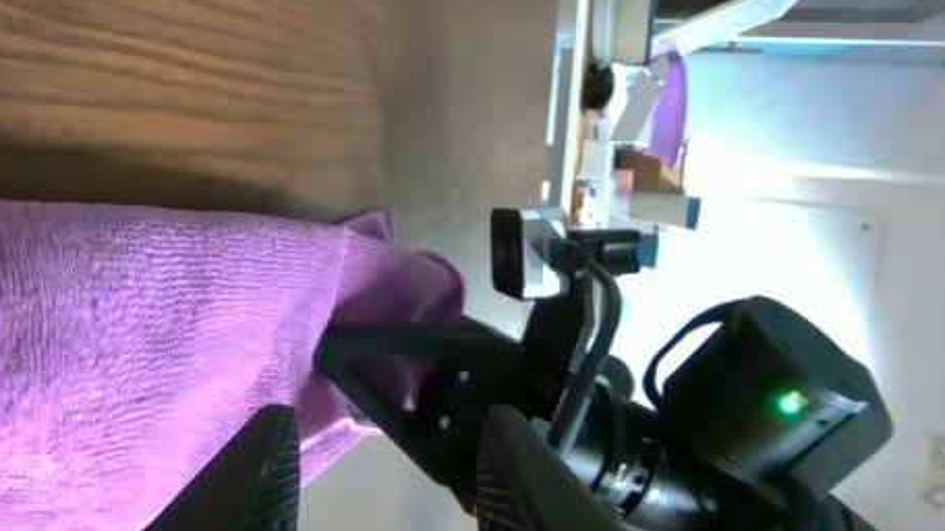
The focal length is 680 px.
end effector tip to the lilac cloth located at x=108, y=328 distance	8.1 cm
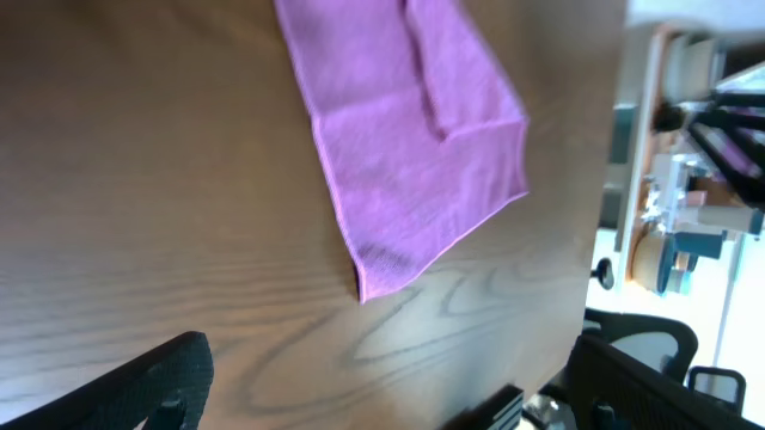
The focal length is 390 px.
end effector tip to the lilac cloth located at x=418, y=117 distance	28.2 cm
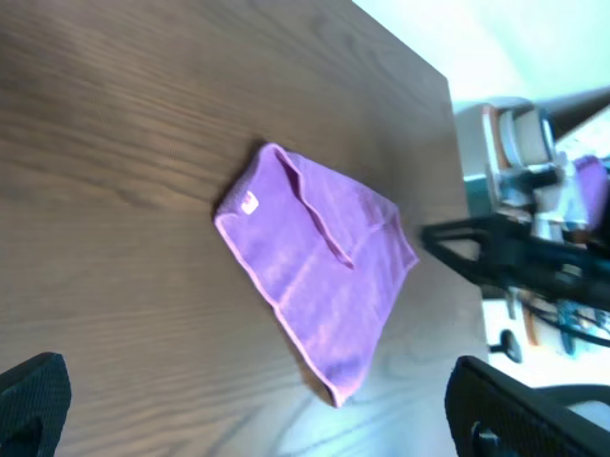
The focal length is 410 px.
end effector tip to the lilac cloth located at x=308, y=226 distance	37.8 cm
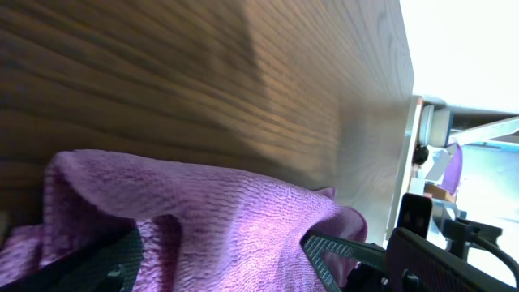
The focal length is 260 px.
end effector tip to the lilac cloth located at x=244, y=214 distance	3.4 cm
